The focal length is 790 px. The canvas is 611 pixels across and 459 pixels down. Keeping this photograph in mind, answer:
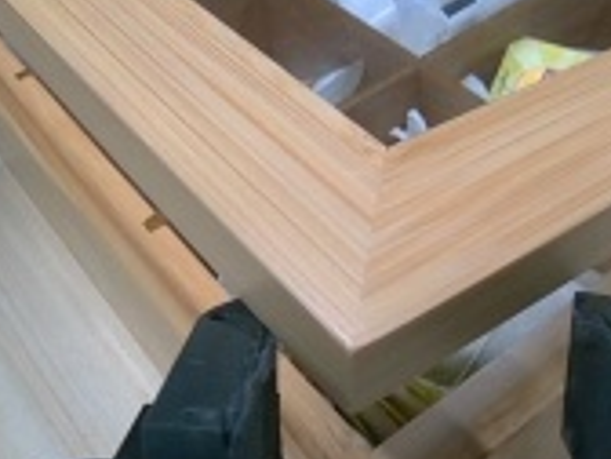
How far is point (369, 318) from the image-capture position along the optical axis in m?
0.080

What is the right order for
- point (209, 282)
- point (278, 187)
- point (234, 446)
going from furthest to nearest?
point (209, 282), point (278, 187), point (234, 446)

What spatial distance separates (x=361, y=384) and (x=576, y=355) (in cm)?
2.9

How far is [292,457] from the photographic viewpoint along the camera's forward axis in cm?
12.1

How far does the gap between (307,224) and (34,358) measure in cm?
17.5

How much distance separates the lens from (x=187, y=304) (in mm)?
134

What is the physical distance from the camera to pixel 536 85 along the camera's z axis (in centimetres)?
10.7

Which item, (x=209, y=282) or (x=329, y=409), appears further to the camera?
(x=209, y=282)

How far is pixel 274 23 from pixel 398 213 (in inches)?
6.04

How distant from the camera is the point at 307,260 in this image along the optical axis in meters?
0.086

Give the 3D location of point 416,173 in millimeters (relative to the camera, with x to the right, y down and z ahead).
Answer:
(13, -7, 94)

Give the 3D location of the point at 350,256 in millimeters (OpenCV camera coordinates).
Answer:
(5, 3, 86)

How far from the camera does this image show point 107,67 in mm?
116

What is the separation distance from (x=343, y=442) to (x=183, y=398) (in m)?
0.055

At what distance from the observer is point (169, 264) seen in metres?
0.147

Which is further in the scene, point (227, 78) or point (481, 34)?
point (481, 34)

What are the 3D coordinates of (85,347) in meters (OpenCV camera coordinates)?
(-0.065, 0.036, 0.239)

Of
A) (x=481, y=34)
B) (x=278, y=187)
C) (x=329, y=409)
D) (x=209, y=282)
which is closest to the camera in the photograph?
(x=278, y=187)

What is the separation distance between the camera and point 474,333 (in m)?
0.088

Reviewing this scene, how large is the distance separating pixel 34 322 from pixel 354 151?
0.591ft

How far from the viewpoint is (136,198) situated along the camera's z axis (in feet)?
0.548

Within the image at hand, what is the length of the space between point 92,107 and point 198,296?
36mm

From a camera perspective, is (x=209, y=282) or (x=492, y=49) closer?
(x=209, y=282)
